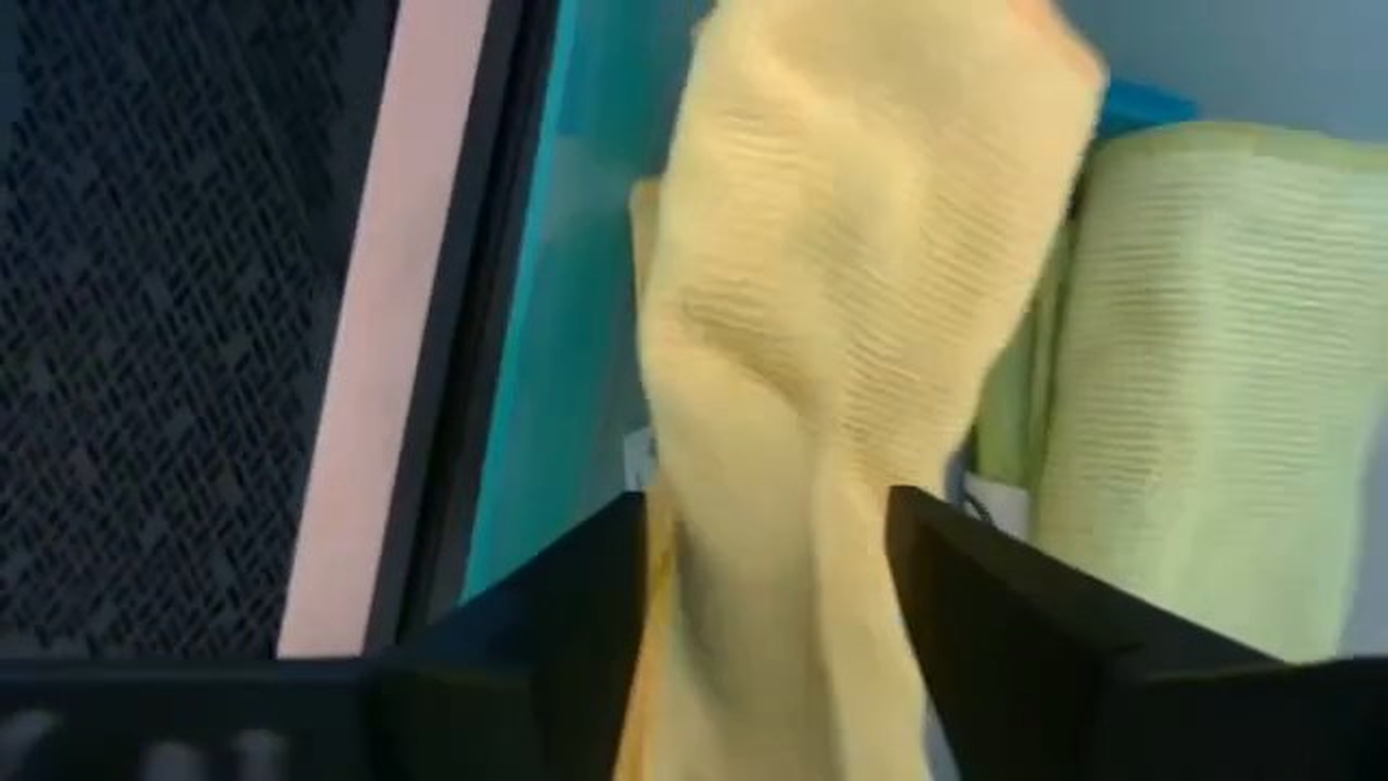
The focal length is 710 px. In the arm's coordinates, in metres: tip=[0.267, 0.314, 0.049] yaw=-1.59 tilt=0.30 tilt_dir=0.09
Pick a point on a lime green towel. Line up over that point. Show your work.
Lime green towel: at (1183, 372)
Where the gripper would land: (764, 514)
Error right in the picture ~ 0.077 m
Error up in the picture ~ 0.022 m
Picture right, in the arm's axes = (cos(yaw), sin(yaw)) = (cos(-1.59), sin(-1.59)) = (-0.019, -1.000)
Picture up, in the arm's axes = (-sin(yaw), cos(yaw)) = (1.000, -0.019)
Move = error right * picture right + error up * picture up = 0.077 * (-0.019, -1.000) + 0.022 * (1.000, -0.019) = (0.021, -0.077) m
New position = tip + move = (0.267, 0.314) + (0.021, -0.077) = (0.288, 0.237) m
Length of the move = sqrt(0.021**2 + (-0.077)**2) = 0.080 m
Lined up before moving (within 0.02 m)? 0.080 >= 0.02, so no
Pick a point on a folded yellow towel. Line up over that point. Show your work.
Folded yellow towel: at (836, 391)
Where the gripper would land: (764, 514)
Error right in the picture ~ 0.012 m
Error up in the picture ~ 0.020 m
Picture right, in the arm's axes = (cos(yaw), sin(yaw)) = (cos(-1.59), sin(-1.59)) = (-0.019, -1.000)
Picture up, in the arm's axes = (-sin(yaw), cos(yaw)) = (1.000, -0.019)
Move = error right * picture right + error up * picture up = 0.012 * (-0.019, -1.000) + 0.020 * (1.000, -0.019) = (0.020, -0.012) m
New position = tip + move = (0.267, 0.314) + (0.020, -0.012) = (0.287, 0.302) m
Length of the move = sqrt(0.020**2 + (-0.012)**2) = 0.023 m
Lined up before moving (within 0.02 m)? 0.023 >= 0.02, so no
